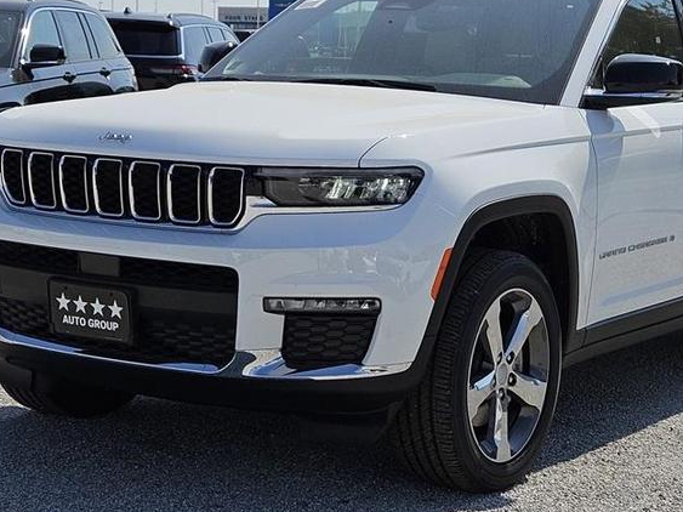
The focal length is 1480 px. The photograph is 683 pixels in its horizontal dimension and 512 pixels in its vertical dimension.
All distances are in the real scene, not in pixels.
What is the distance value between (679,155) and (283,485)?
219 centimetres

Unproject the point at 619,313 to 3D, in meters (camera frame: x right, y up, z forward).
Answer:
(1.10, -0.23, 5.86)

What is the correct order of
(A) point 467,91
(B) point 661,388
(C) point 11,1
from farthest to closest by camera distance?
(C) point 11,1, (B) point 661,388, (A) point 467,91

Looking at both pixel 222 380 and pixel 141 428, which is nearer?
pixel 222 380

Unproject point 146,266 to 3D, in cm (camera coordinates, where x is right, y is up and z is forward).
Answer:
(-62, -3, 471)

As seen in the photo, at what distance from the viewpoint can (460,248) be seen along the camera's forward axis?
475 centimetres

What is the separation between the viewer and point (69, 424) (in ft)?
19.3

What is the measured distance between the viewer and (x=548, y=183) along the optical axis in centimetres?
519

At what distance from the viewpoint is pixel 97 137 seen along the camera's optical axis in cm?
488

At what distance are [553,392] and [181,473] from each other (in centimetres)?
136

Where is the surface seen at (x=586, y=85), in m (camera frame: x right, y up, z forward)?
(0.94, 0.65, 5.63)

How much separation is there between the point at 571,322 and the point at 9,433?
2.19 meters

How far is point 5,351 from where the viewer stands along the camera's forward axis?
512 centimetres

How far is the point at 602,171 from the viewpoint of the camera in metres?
5.55

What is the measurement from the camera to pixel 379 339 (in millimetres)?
4612

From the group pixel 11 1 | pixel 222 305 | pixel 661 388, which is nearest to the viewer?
pixel 222 305

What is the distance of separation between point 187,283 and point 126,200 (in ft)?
1.17

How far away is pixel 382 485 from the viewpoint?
5.21 m

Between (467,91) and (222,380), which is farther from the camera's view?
(467,91)

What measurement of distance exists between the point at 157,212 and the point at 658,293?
235cm

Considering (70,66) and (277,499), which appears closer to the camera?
(277,499)

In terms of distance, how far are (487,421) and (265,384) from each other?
91cm

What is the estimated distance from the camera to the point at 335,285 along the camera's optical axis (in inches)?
178
